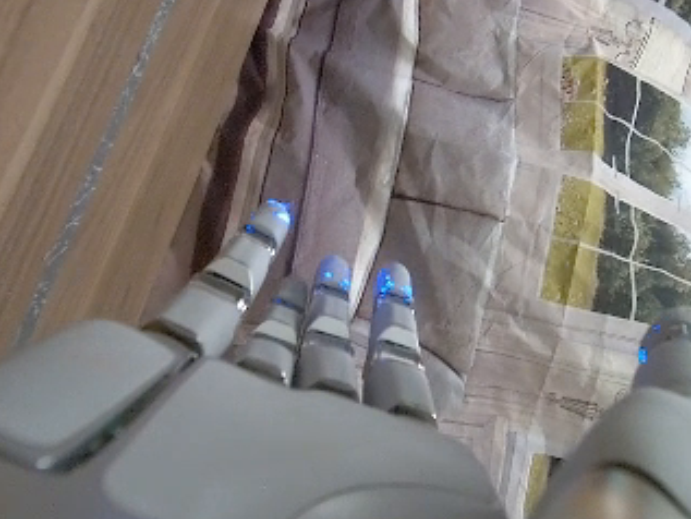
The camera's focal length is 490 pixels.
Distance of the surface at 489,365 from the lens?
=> 23.9 inches.
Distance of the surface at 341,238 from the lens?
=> 23.5 inches.
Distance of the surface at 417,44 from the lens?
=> 26.7 inches.
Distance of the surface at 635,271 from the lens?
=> 24.0 inches.
